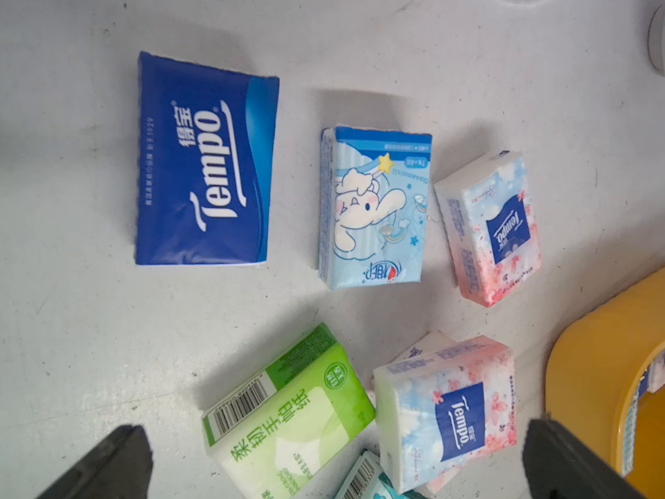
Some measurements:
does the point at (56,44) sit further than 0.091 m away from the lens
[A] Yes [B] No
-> A
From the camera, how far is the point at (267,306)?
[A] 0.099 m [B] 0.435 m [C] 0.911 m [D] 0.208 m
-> D
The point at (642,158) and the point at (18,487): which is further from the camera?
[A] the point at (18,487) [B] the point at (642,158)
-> B
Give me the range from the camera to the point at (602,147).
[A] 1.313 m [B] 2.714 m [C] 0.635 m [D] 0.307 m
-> D
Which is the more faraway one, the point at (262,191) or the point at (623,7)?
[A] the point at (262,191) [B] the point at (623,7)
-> B
